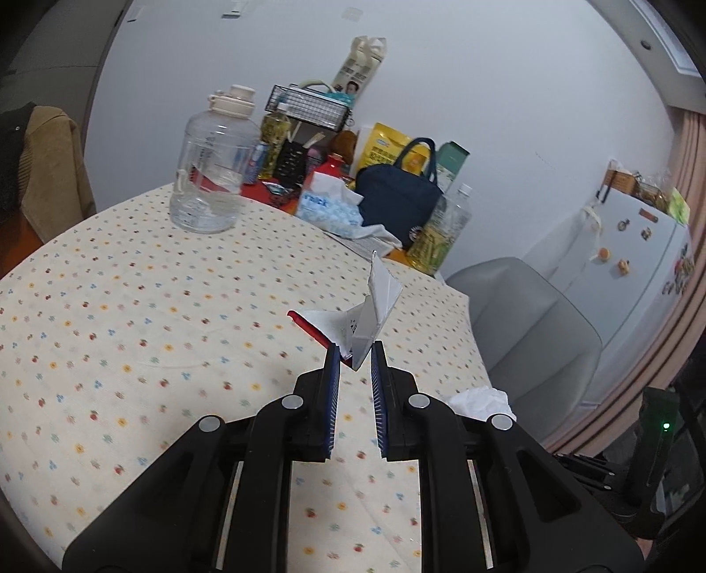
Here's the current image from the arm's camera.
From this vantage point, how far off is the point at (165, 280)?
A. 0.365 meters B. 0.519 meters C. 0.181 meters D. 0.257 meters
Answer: D
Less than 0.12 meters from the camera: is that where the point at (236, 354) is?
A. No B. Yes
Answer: A
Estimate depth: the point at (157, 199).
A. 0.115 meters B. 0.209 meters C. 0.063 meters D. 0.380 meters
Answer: D
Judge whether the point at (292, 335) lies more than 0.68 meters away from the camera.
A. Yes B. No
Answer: B
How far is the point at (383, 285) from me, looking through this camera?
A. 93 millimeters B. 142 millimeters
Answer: B
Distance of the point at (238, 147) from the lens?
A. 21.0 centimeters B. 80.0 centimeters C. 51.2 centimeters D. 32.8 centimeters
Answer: D
